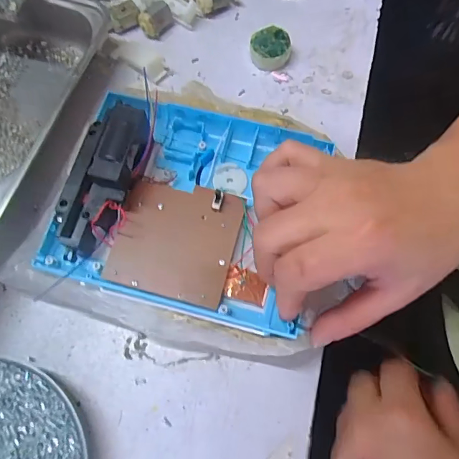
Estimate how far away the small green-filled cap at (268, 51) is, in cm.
34.1
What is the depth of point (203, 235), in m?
0.234
